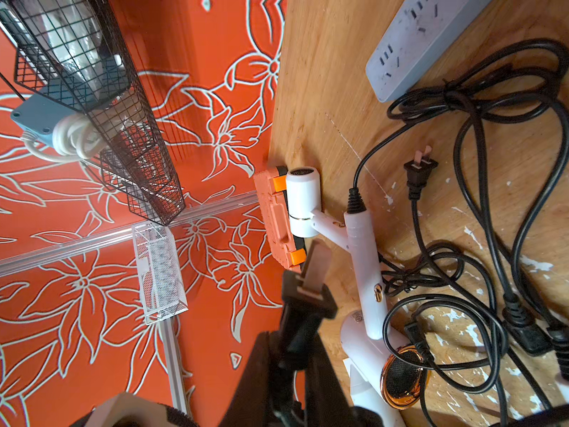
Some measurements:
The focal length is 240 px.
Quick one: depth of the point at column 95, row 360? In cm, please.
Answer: Along the camera's viewing axis, the point at column 95, row 360 is 71.6 centimetres out.
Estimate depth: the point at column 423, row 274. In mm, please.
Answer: The estimated depth of the point at column 423, row 274 from the camera is 258 millimetres.
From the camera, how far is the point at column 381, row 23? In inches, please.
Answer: The point at column 381, row 23 is at a depth of 9.5 inches.
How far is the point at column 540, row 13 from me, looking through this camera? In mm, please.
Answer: The z-distance from the camera to the point at column 540, row 13 is 136 millimetres.
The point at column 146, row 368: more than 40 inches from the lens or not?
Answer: no
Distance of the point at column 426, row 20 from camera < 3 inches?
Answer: no
